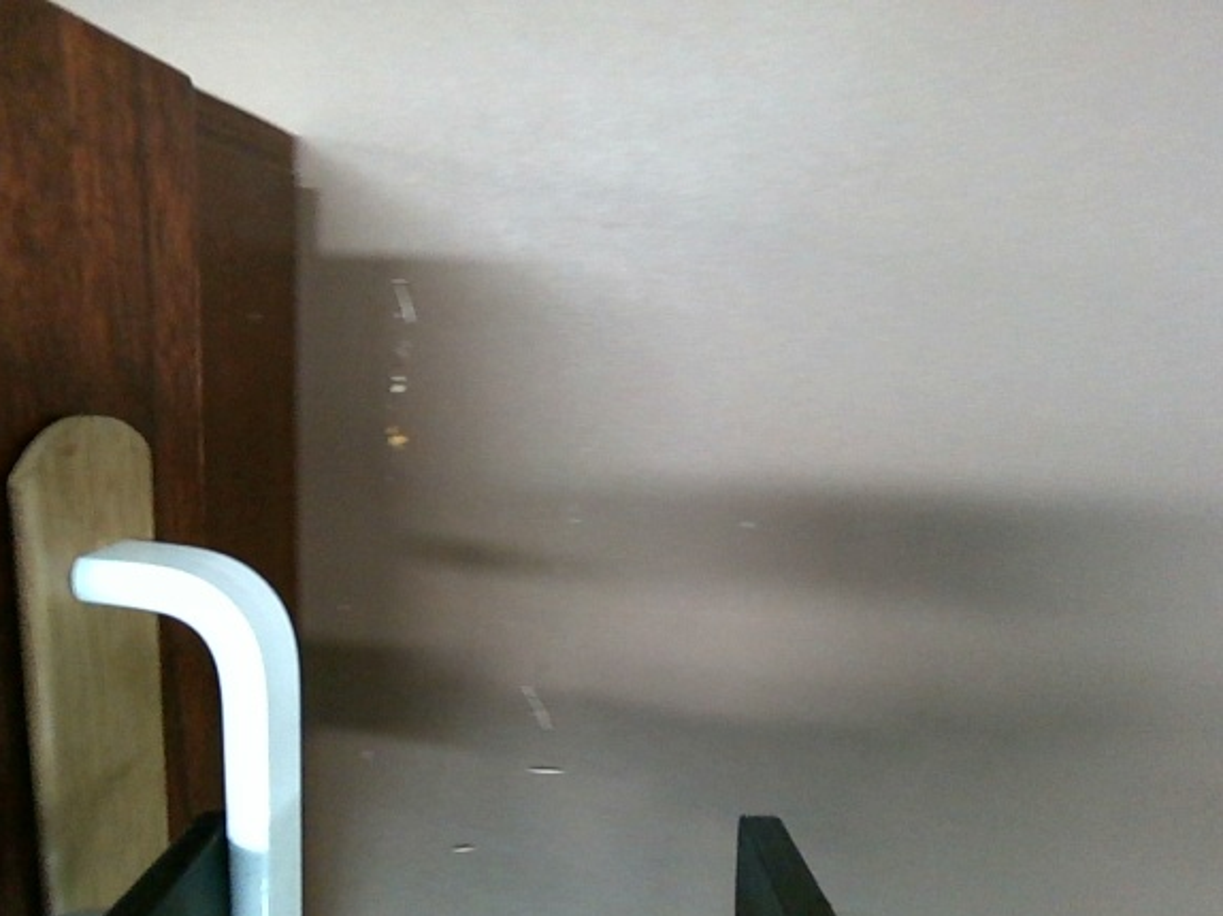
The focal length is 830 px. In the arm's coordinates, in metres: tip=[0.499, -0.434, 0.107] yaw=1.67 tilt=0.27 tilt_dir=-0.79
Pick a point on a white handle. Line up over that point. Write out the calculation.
White handle: pixel (254, 727)
Going straight down, the gripper lands at: (590, 618)
Gap right in the picture ~ -0.033 m
Gap up in the picture ~ 0.035 m, ignoring height (the point only appears below the landing spot because of the viewpoint)
Picture right, in the arm's axes = (cos(yaw), sin(yaw)) = (cos(1.67), sin(1.67)) = (-0.099, 0.995)
Picture up, in the arm's axes = (-sin(yaw), cos(yaw)) = (-0.995, -0.099)
Move = gap right * picture right + gap up * picture up = -0.033 * (-0.099, 0.995) + 0.035 * (-0.995, -0.099) = (-0.032, -0.036) m
New position = tip + move = (0.499, -0.434) + (-0.032, -0.036) = (0.467, -0.470) m
Length of the move = sqrt((-0.032)**2 + (-0.036)**2) = 0.048 m
Lined up already (within 0.02 m)? 0.048 >= 0.02, so no
